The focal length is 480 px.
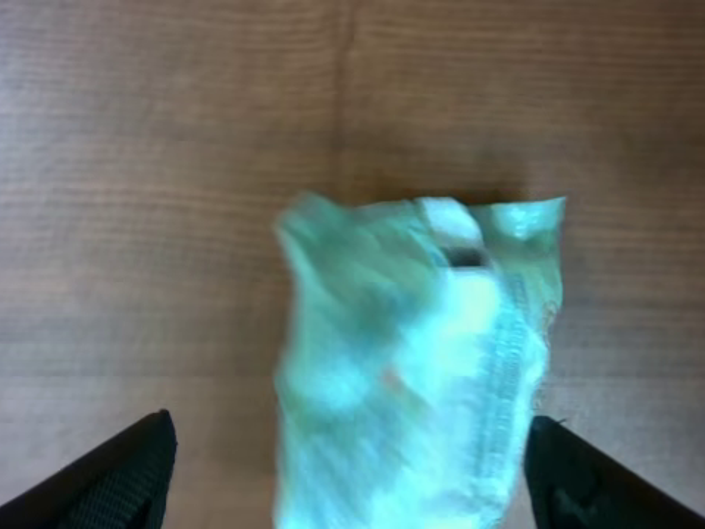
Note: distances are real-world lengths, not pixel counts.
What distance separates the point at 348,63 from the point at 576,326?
4.35 inches

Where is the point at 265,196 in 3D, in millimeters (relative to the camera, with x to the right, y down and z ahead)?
(-25, -19, 134)

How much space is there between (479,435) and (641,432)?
0.09m

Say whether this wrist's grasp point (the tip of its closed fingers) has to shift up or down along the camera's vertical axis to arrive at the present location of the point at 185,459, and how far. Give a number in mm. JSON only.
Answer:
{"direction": "down", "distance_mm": 31}

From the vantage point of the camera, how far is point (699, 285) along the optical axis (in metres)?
0.16

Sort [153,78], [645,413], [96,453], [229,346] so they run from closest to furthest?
[96,453]
[153,78]
[229,346]
[645,413]

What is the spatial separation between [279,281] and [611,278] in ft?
0.35

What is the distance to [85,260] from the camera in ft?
0.44

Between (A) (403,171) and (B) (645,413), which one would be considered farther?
(B) (645,413)

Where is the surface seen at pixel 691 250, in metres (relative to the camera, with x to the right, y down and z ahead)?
(0.110, -0.005, 0.153)

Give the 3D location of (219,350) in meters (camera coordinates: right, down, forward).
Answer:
(-0.041, 0.027, 0.148)

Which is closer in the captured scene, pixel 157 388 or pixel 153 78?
pixel 153 78

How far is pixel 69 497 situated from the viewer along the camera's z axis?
0.202ft

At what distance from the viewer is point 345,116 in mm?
129

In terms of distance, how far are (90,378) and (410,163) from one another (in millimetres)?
117

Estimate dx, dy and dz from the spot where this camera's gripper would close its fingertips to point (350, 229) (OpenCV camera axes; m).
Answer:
(0.000, -0.044, 0.038)

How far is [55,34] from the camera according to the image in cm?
11.6

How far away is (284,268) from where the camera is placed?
141mm

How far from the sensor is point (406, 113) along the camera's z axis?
13.1 centimetres

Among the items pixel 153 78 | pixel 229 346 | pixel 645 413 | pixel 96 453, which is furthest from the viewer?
pixel 645 413

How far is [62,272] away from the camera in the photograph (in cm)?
13.5

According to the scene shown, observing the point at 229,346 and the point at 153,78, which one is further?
the point at 229,346

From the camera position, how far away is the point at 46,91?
0.12 m

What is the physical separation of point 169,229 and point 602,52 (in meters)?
0.13

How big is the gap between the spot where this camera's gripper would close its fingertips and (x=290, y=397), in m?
0.06

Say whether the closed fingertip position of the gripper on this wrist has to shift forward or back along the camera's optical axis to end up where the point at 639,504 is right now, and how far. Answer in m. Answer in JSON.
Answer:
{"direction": "back", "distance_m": 0.034}
